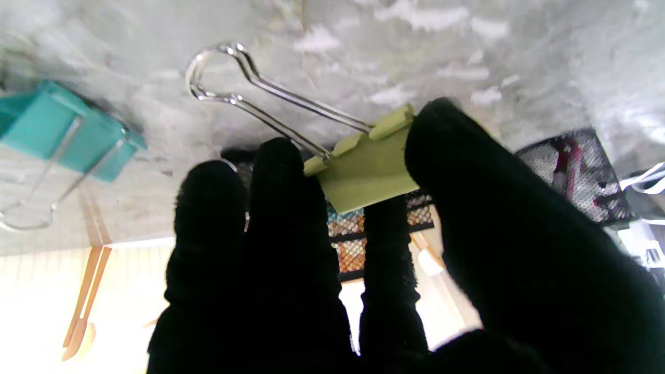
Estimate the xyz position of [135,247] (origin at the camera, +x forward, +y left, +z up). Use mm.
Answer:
(408, 275, -84)

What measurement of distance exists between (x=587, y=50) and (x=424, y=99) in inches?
3.33

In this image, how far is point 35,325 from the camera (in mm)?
334

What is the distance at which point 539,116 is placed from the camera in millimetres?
223

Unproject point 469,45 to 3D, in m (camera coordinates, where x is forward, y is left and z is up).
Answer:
(0.125, -0.064, 0.064)

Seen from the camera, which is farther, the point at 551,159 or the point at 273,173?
the point at 551,159

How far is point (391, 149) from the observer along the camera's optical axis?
0.101 meters

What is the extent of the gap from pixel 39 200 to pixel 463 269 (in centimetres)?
27.4

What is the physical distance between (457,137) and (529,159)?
0.329 metres

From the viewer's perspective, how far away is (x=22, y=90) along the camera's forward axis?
0.334 ft

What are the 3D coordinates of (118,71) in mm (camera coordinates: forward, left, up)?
(103, 76, 43)

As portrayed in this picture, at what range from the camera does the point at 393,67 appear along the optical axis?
0.427ft

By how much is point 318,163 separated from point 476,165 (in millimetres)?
64

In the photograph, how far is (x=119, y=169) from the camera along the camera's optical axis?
0.140 m

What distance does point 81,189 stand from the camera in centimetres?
19.7

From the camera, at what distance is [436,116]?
0.242 ft

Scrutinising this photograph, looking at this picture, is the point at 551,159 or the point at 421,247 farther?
the point at 421,247

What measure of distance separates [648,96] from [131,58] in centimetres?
35.4

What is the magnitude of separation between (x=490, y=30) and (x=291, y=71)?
8.6 centimetres

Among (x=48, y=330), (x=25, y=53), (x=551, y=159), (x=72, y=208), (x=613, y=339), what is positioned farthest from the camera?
(x=48, y=330)

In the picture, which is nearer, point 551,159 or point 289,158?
point 289,158

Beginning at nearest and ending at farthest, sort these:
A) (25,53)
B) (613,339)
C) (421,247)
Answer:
(613,339) → (25,53) → (421,247)

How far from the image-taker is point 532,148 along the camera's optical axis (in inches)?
12.25
